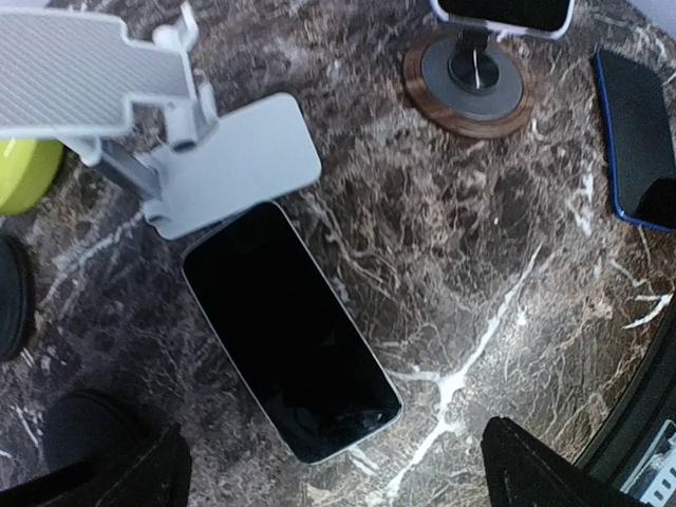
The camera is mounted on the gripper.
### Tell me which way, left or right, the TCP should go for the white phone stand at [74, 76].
Left, I think.

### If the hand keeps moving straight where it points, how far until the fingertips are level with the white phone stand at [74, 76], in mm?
Approx. 46 millimetres.

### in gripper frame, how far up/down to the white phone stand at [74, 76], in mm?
Go 105 millimetres up.

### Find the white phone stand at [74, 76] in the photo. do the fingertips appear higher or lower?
The fingertips are lower in the photo.

